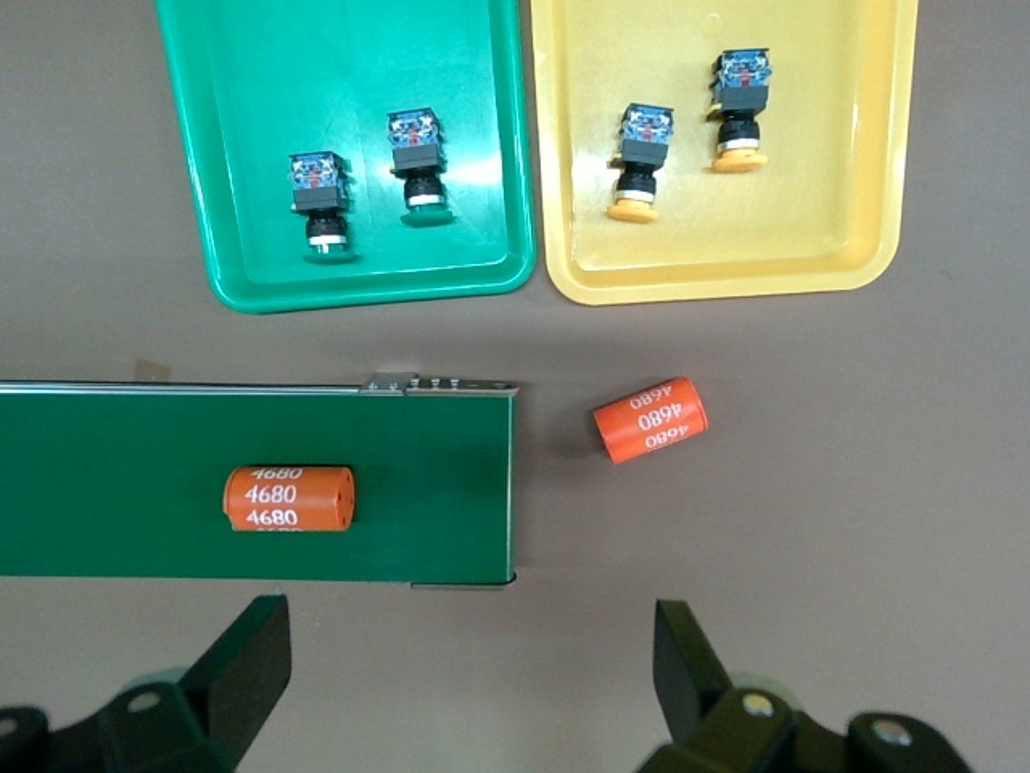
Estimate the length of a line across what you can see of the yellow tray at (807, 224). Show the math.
Actual span ≈ 26.3 cm
Opposite edges: (541, 152), (905, 152)
Apparent span = 905 − 541 = 364 px
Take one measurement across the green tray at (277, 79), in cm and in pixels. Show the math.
Actual span ≈ 25.1 cm
Opposite edges: (187, 158), (527, 133)
Apparent span = √((527 − 187)² + (158 − 133)²) = 341 px
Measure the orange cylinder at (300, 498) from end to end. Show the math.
Actual span ≈ 9.1 cm
Opposite edges: (224, 498), (353, 498)
Apparent span = 353 − 224 = 129 px
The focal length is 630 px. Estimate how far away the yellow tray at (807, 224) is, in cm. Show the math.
Depth = focal length × actual span ÷ apparent span = 630 × 26.3 ÷ 364 = 45.5 cm
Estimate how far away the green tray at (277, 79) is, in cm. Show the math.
Depth = focal length × actual span ÷ apparent span = 630 × 25.1 ÷ 341 = 46.4 cm
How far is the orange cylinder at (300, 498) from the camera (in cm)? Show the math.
Depth = focal length × actual span ÷ apparent span = 630 × 9.1 ÷ 129 = 44.4 cm
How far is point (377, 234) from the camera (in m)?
0.490
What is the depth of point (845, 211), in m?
0.481
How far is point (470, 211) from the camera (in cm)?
48.6
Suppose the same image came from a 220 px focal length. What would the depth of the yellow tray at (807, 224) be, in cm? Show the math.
Depth = focal length × actual span ÷ apparent span = 220 × 26.3 ÷ 364 = 15.9 cm
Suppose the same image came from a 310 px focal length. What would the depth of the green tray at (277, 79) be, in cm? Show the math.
Depth = focal length × actual span ÷ apparent span = 310 × 25.1 ÷ 341 = 22.8 cm
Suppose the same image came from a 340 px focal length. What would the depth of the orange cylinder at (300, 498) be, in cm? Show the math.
Depth = focal length × actual span ÷ apparent span = 340 × 9.1 ÷ 129 = 24.0 cm
